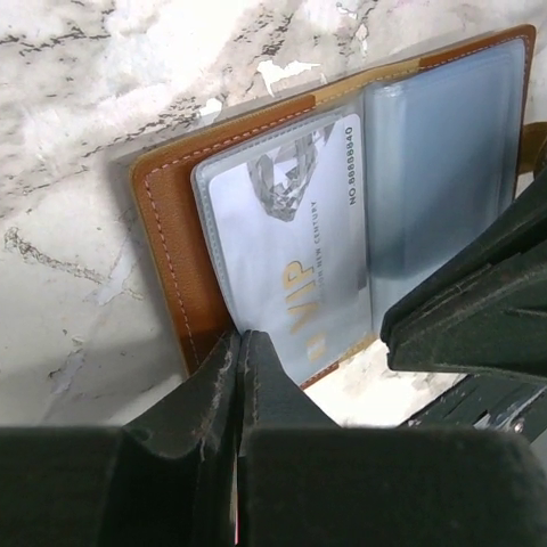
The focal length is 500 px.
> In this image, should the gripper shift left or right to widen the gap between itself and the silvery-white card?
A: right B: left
B: left
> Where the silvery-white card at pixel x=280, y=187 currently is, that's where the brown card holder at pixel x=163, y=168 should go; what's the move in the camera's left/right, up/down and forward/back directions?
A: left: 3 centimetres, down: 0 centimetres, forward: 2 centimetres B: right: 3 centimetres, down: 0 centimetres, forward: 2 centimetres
B: right: 3 centimetres, down: 0 centimetres, forward: 2 centimetres
